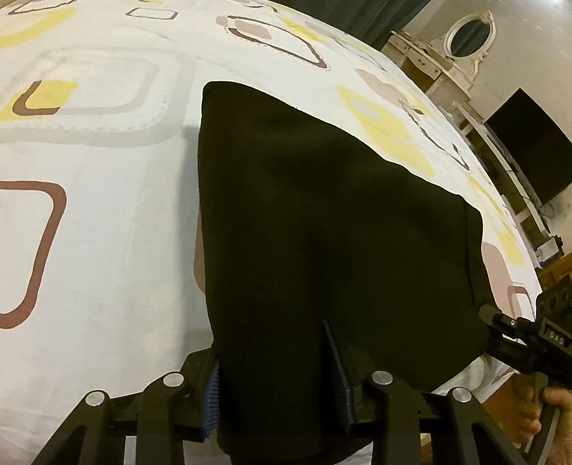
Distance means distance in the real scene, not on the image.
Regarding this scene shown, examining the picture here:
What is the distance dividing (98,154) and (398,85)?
1.012 m

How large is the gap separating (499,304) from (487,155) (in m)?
1.862

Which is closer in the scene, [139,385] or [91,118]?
[139,385]

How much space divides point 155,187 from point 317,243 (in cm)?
11.2

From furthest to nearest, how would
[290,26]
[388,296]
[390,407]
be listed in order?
[290,26], [388,296], [390,407]

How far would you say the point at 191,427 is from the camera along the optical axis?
0.056 m

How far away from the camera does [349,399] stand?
0.218 ft

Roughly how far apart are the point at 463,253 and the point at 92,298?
0.972 ft

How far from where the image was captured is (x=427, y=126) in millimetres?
651

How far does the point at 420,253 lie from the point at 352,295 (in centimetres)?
8.2

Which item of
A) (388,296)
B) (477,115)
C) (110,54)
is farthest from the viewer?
(477,115)

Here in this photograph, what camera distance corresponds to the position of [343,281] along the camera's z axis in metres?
0.151

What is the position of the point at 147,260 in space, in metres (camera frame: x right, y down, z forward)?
(-0.078, 0.015, 0.138)

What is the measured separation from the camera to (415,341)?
15.8 cm

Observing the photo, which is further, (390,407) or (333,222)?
(333,222)

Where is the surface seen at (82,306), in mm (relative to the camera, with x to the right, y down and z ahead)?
(-104, 35, 107)

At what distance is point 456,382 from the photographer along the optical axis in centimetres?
20.0

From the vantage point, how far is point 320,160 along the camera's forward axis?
7.04 inches

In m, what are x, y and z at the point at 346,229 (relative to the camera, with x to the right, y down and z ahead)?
(0.038, -0.002, 0.168)

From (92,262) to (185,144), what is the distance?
0.121m

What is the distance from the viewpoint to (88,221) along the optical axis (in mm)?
132

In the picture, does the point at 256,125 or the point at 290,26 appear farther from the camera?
the point at 290,26

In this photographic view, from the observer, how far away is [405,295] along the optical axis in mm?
170
